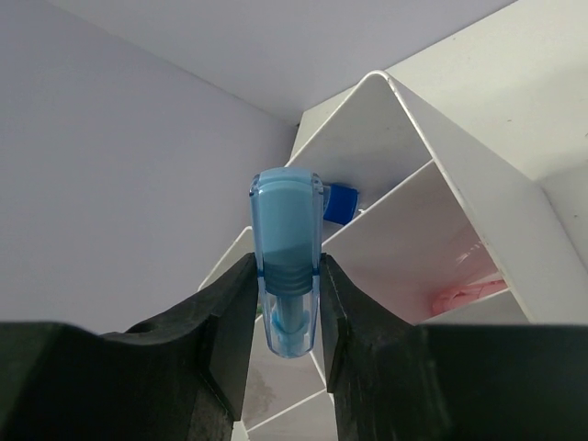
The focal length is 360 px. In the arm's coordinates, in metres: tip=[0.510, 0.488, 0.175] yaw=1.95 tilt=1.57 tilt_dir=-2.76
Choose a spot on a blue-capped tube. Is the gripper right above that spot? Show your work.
Blue-capped tube: pixel (285, 195)
Where the gripper would land: (500, 337)
Gap right in the image ≈ 0.029 m (measured in the arm's xy plane; from this camera angle, the point appears left of the landing spot)
Gap up in the image ≈ 0.007 m
Image right, in the arm's axes = (cos(yaw), sin(yaw)) = (cos(1.95), sin(1.95)) = (-0.370, 0.929)
Image up, in the arm's axes = (-sin(yaw), cos(yaw)) = (-0.929, -0.370)
Move = gap right × image right + gap up × image up = 0.029 × (-0.370, 0.929) + 0.007 × (-0.929, -0.370) = (-0.017, 0.024) m
Target = tip + move = (0.510, 0.488) + (-0.017, 0.024) = (0.493, 0.512) m
Distance to move = √((-0.017)² + 0.024²) = 0.029 m
Lined up (within 0.02 m)? 0.029 ≥ 0.02, so no
